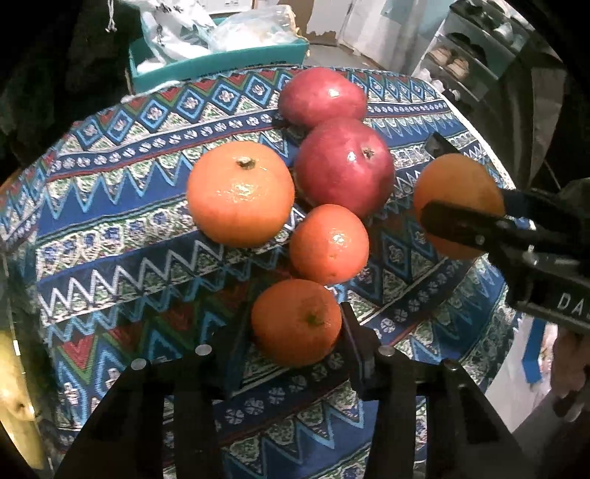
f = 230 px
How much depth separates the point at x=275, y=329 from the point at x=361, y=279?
Around 2.5 inches.
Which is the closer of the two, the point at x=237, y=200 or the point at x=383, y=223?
The point at x=237, y=200.
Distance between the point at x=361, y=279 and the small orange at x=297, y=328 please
Around 3.2 inches.
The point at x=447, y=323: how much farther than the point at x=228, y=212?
Around 1.5 inches.
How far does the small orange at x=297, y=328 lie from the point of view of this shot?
Around 3.5 inches.
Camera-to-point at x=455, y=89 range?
Around 24.7 inches.
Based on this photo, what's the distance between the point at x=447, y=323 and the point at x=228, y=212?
Around 6.9 inches.
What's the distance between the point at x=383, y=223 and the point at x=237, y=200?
Around 5.0 inches.
